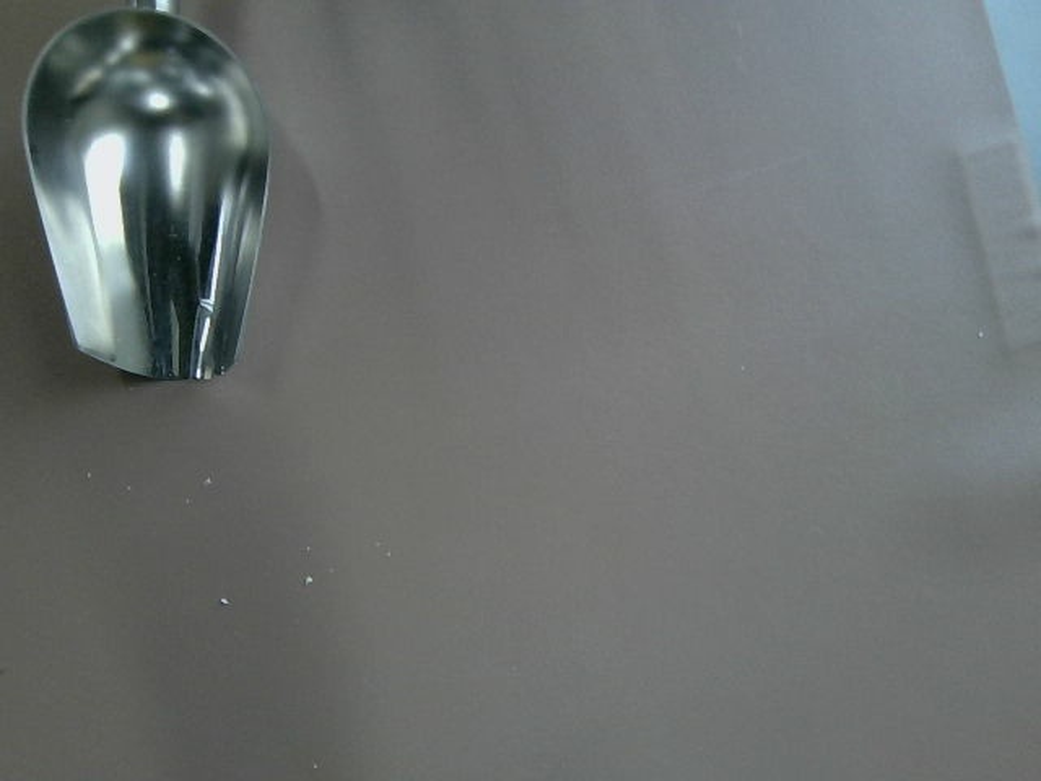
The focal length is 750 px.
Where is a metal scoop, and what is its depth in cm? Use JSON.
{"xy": [147, 126], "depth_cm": 30.7}
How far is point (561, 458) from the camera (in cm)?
34.5
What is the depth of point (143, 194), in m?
0.310
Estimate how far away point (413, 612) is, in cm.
34.5
